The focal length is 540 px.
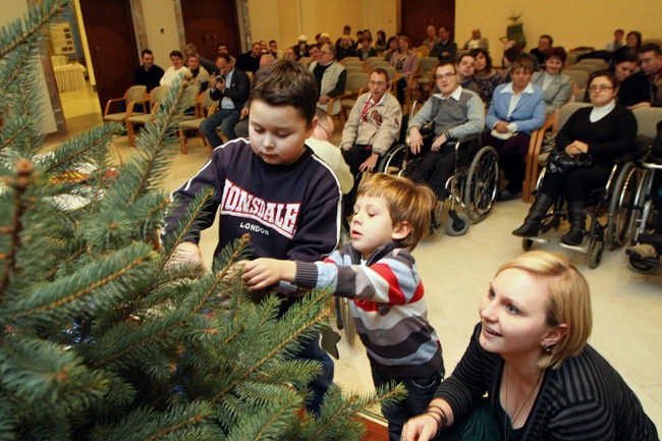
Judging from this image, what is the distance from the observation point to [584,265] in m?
3.72

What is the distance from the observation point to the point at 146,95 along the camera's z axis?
314 inches

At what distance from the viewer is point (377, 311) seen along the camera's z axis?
1.61 metres

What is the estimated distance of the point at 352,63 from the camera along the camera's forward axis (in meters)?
9.73

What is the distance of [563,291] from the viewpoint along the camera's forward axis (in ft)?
4.00

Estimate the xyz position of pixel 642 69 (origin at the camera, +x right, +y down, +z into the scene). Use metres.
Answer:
(3.10, -1.50, 5.37)

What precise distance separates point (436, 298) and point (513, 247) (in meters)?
1.00

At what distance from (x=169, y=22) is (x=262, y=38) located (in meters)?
2.43

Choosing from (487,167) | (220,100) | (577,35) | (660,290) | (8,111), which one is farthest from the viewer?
(577,35)

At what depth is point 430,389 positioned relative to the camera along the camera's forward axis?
1.73 metres

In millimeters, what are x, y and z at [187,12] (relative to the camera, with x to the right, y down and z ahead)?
(-3044, -4420, 11477)

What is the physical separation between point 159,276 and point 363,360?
7.24ft

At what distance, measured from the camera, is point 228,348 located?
2.65 ft

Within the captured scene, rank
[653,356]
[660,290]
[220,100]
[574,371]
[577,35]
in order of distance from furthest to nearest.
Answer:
1. [577,35]
2. [220,100]
3. [660,290]
4. [653,356]
5. [574,371]

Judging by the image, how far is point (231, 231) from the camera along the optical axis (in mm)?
1555

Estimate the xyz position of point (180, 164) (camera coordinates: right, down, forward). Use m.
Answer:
(-1.89, -0.70, 6.78)

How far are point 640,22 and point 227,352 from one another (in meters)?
11.7

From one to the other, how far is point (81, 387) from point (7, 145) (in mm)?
407

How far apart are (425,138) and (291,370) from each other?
13.0ft

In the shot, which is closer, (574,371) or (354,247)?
(574,371)

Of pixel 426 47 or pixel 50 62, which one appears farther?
pixel 426 47

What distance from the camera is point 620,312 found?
314 cm

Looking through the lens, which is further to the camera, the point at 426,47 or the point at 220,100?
the point at 426,47
